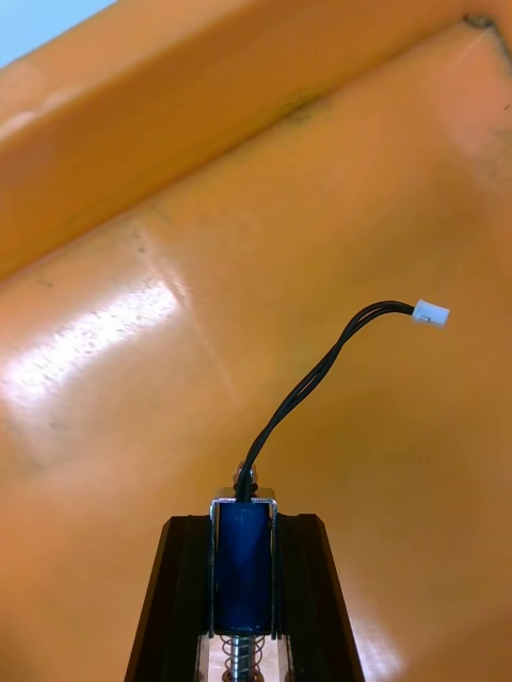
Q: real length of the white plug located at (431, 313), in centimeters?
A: close to 1.3 centimeters
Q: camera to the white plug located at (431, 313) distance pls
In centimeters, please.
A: Depth: 16.0 centimeters.
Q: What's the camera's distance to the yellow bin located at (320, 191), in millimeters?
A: The yellow bin located at (320, 191) sits about 159 millimeters away.
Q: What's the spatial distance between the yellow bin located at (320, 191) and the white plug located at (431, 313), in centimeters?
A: 6.3 centimeters
